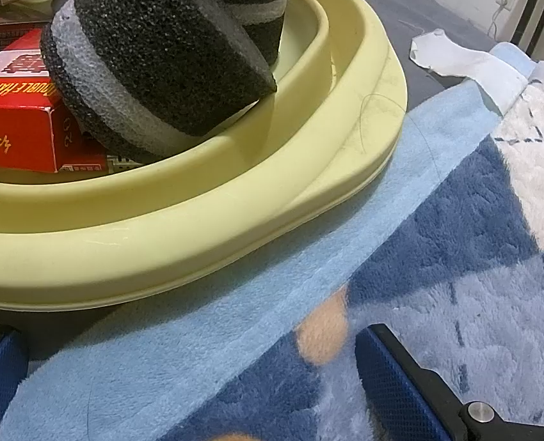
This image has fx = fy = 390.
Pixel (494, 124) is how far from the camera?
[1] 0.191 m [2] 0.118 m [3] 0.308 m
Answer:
[1]
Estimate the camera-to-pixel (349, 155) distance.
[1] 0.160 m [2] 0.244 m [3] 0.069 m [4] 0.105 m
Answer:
[4]
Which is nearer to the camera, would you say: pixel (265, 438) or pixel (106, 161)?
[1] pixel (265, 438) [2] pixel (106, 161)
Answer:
[1]
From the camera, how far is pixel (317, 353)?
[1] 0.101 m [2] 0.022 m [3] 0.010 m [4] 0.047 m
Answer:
[1]
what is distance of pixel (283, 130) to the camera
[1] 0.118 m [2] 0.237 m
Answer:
[1]
